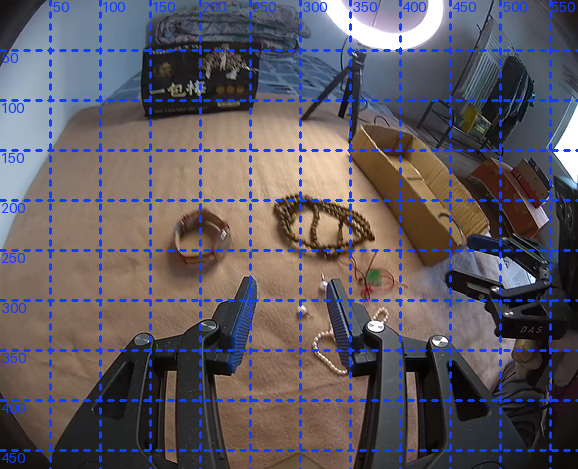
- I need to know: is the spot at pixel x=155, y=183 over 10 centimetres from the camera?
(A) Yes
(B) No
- (A) Yes
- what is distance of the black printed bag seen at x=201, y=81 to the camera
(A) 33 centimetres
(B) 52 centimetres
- (A) 33 centimetres
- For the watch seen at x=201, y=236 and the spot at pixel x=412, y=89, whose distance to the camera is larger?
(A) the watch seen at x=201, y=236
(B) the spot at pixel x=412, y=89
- (B) the spot at pixel x=412, y=89
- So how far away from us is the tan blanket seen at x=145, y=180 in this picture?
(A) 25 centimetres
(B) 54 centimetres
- (A) 25 centimetres
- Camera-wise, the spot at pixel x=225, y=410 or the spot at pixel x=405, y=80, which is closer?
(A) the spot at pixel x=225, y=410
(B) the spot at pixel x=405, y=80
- (A) the spot at pixel x=225, y=410
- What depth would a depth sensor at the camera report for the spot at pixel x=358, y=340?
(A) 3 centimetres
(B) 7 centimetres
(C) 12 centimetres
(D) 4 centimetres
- (B) 7 centimetres
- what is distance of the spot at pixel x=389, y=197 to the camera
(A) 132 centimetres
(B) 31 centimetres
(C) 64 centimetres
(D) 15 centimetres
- (B) 31 centimetres
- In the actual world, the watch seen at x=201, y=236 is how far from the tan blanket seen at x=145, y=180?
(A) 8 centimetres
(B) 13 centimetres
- (B) 13 centimetres
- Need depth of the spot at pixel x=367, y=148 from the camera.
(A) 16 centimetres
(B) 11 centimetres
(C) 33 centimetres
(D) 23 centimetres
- (C) 33 centimetres
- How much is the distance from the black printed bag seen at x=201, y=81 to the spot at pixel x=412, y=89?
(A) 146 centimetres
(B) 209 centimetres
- (B) 209 centimetres
